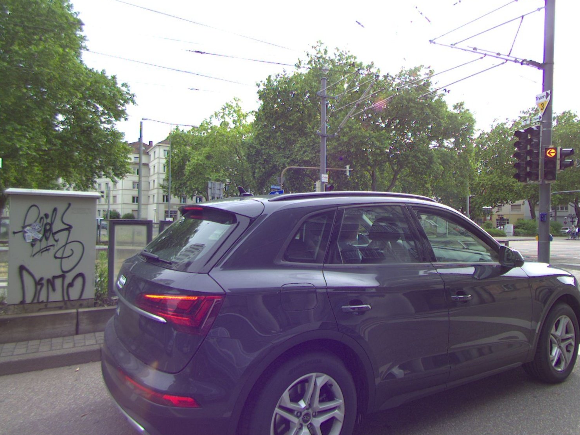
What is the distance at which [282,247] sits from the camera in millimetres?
2337

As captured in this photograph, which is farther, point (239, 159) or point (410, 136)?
point (239, 159)

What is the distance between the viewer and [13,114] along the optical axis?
29334 mm

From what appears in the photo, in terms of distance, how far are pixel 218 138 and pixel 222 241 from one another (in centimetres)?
5927

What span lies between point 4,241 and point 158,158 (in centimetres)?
7989

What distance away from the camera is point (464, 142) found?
4067 cm

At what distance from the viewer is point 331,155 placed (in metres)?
38.7

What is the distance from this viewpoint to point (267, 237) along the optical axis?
2255 millimetres

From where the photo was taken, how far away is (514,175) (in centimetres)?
1033

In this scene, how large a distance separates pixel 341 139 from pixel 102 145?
21.7 metres

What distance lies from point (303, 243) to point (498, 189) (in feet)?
263

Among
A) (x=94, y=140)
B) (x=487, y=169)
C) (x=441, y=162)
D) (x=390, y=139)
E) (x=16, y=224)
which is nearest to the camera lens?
(x=16, y=224)

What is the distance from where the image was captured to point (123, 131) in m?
32.6

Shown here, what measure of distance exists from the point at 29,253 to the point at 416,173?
49.1 metres

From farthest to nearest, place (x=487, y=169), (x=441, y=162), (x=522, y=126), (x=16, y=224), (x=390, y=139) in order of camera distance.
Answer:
(x=487, y=169) → (x=441, y=162) → (x=390, y=139) → (x=522, y=126) → (x=16, y=224)

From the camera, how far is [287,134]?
54647 millimetres

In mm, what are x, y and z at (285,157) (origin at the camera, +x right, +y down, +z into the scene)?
(-493, -6637, 44289)

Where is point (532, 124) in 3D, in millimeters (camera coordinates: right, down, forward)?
(6109, -2259, 9727)

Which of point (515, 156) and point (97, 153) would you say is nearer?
point (515, 156)

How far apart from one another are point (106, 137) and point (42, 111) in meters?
6.49

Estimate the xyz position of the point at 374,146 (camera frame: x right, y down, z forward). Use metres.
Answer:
(8.05, -6.46, 36.45)

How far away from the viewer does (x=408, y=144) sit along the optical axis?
126 ft

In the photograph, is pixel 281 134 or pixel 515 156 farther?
pixel 281 134
